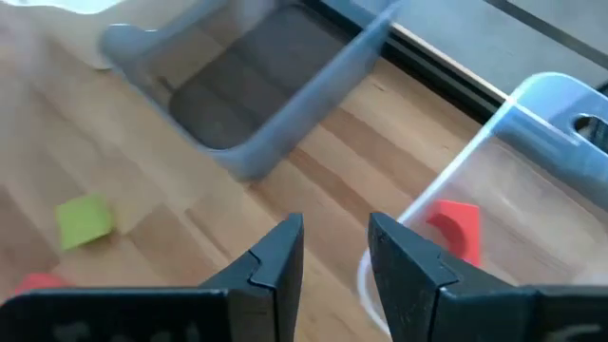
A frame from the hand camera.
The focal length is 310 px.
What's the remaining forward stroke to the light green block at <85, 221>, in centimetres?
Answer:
11 centimetres
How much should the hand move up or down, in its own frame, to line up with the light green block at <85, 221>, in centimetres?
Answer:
down 6 centimetres
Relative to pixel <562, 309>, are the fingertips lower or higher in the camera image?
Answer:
higher
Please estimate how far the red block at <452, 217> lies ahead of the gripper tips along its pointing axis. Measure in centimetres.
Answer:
9 centimetres
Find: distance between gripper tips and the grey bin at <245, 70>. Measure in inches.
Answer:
9 inches
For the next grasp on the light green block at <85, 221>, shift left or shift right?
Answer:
left
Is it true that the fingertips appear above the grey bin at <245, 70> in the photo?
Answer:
no
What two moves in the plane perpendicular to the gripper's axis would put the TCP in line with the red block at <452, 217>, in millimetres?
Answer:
right 88 millimetres / down 48 millimetres
